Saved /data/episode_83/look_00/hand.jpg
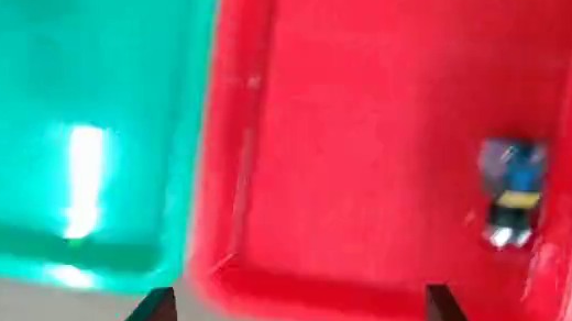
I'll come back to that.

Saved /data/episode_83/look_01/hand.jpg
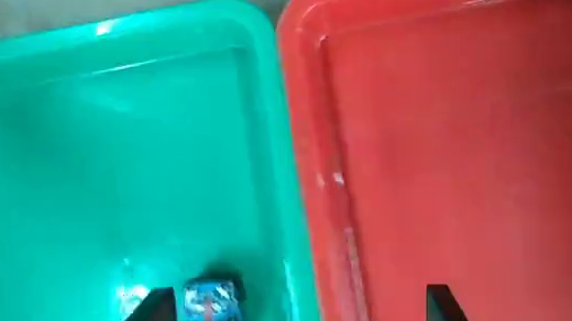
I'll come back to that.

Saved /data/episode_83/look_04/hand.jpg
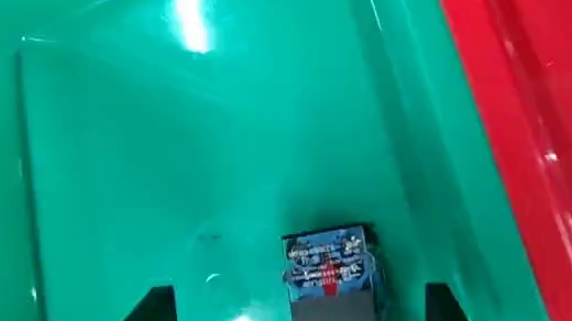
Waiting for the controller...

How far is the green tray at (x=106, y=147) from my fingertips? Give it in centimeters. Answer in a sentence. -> The green tray at (x=106, y=147) sits 14.3 cm from the gripper's fingertips.
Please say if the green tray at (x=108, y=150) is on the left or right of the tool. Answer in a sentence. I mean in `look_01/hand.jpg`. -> Relative to the end effector, the green tray at (x=108, y=150) falls on the left.
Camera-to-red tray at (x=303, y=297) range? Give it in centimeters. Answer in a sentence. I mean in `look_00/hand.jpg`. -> Along the camera's viewing axis, the red tray at (x=303, y=297) is 28.9 cm out.
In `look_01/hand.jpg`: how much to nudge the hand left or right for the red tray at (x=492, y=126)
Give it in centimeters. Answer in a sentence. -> The arm's lateral step to align the jaws with the red tray at (x=492, y=126) is 12.1 cm to the right.
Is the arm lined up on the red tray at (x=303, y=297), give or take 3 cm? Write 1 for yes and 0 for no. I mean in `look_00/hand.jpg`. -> 0
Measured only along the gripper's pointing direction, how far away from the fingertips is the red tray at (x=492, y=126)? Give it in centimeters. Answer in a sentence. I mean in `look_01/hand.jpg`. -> The fingertips would come level with the red tray at (x=492, y=126) after a forward move of 14.3 cm.
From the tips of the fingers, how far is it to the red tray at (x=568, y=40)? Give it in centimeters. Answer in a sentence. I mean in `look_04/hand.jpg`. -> The distance separating the red tray at (x=568, y=40) from the fingertips is 14.4 cm.
